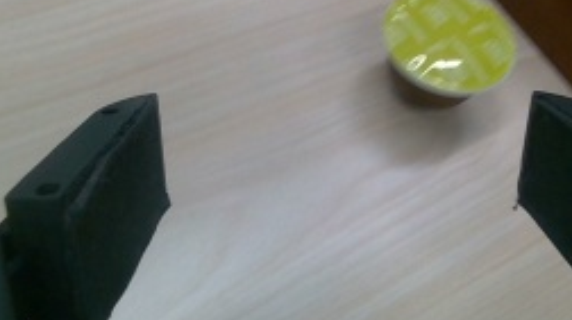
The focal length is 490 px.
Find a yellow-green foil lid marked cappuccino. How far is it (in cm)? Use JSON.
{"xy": [446, 32], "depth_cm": 19.6}
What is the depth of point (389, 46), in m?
0.191
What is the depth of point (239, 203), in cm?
19.1
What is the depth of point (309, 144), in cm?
20.6
